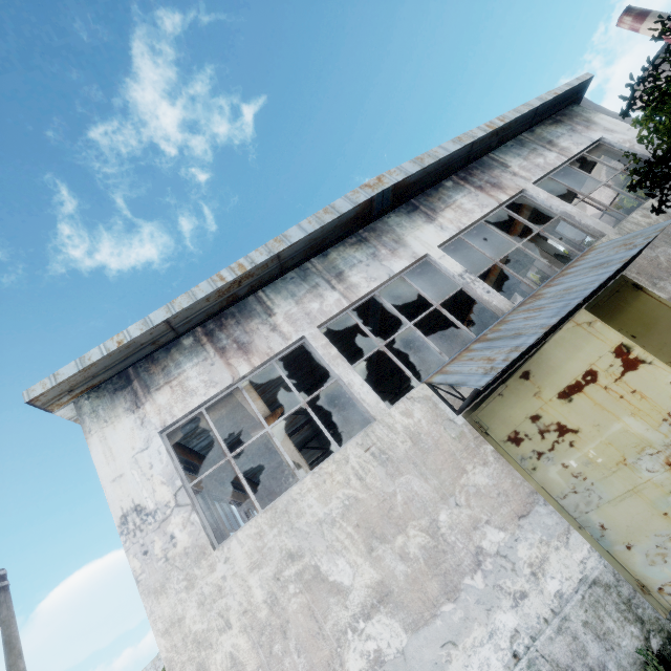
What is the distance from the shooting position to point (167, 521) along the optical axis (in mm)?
6164

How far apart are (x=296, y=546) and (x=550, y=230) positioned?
16881 millimetres

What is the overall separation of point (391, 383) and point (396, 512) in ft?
62.3

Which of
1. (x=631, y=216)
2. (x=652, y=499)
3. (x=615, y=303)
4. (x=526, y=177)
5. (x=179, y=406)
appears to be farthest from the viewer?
(x=526, y=177)

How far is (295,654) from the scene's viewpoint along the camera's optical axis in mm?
5121

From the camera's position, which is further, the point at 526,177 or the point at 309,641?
the point at 526,177

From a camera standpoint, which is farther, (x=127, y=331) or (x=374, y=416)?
(x=127, y=331)

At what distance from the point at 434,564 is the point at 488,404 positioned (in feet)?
9.67

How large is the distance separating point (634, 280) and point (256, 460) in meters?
13.8

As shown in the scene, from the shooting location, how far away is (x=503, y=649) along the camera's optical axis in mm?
5008

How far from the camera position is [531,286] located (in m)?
8.57

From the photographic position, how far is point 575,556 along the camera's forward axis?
5527 mm

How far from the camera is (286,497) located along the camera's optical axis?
6.25m

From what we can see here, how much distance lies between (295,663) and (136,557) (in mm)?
3181

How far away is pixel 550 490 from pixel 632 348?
2811 millimetres

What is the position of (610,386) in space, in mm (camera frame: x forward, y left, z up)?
(5148, -4223, -780)

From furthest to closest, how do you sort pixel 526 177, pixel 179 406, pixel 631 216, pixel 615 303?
pixel 526 177 > pixel 631 216 > pixel 615 303 > pixel 179 406

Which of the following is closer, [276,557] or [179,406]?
[276,557]

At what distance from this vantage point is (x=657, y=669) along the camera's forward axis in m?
4.79

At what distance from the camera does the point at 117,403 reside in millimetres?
7430

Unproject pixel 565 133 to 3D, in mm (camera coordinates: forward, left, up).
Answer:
(11547, -7920, 6946)

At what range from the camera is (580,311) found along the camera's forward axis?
5.27 meters

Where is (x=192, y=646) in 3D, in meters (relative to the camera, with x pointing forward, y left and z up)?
(5.24, 2.24, -4.86)
